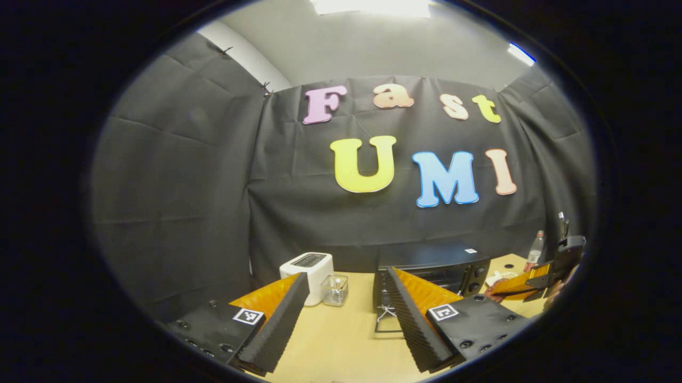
**Which sits closer to the camera, the surface at x=343, y=82 or the black electric oven at pixel x=434, y=261, in this frame?**
black electric oven at pixel x=434, y=261

**depth of the surface at x=299, y=107
I need it in inches. Number only.**
40.8

**Which one is closer up, the surface at x=478, y=200 or the surface at x=274, y=130?**
surface at x=478, y=200

**How far off is the surface at x=299, y=184 from whoever took this picture in inches? Number only.**
34.9

**Length of the straight line joining the black electric oven at pixel x=434, y=261 and the surface at x=299, y=184 in inches? Number only.**
29.3

